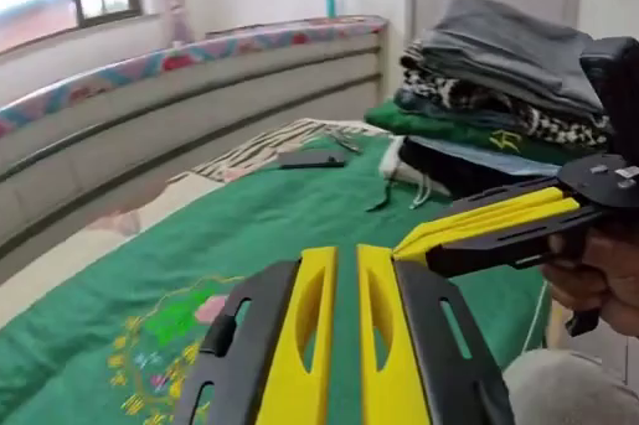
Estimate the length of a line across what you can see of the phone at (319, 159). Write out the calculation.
Real size ≈ 19.3 cm
Opposite edges: (277, 159), (345, 159)
Apparent size = 345 − 277 = 68 px
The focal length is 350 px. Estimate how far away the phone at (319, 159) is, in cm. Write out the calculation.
Depth = focal length × real size ÷ apparent size = 350 × 19.3 ÷ 68 = 99.3 cm
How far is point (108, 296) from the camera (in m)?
0.533
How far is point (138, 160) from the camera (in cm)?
125.6
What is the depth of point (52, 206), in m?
0.999
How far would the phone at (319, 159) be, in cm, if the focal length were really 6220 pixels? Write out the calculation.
Depth = focal length × real size ÷ apparent size = 6220 × 19.3 ÷ 68 = 1765.4 cm
